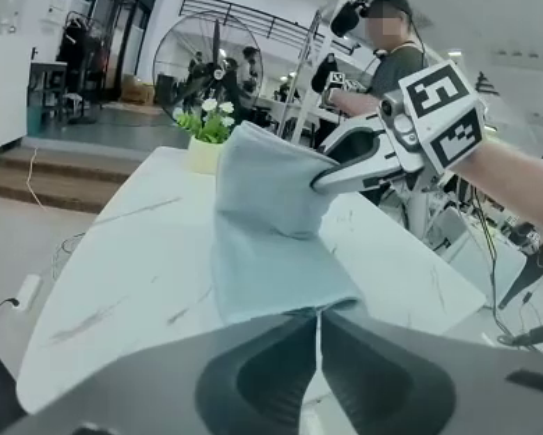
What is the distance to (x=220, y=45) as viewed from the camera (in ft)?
3.639

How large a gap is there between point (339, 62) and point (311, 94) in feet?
1.203

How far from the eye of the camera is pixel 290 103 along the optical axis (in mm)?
1742

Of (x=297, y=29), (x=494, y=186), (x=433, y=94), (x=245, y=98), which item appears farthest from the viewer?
(x=297, y=29)

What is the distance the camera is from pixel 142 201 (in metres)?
0.357

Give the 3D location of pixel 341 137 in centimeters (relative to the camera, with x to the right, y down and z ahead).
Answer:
(8.3, -9.8, 23.5)

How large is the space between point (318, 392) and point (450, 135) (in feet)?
0.846

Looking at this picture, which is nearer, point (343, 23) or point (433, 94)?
point (433, 94)

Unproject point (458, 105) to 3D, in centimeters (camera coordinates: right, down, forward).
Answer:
(14.8, -9.3, 11.5)

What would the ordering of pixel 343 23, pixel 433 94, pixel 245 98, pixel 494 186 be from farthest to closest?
pixel 245 98 > pixel 343 23 > pixel 494 186 > pixel 433 94

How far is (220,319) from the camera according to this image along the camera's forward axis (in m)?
0.207

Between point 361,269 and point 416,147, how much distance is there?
0.230 meters

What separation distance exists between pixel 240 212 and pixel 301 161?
0.342 ft

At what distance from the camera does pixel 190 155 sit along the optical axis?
519 mm

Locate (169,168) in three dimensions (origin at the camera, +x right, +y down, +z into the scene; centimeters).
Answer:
(-25.9, -12.0, 51.2)

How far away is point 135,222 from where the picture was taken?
306 mm

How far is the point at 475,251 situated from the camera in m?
1.093

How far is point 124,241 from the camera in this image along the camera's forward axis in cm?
26.6

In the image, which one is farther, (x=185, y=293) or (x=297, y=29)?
(x=297, y=29)

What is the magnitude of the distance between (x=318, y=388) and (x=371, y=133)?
0.272 m

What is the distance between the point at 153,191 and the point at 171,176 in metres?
0.092

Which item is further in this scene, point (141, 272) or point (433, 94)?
point (141, 272)

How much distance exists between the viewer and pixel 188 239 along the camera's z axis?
30.7cm
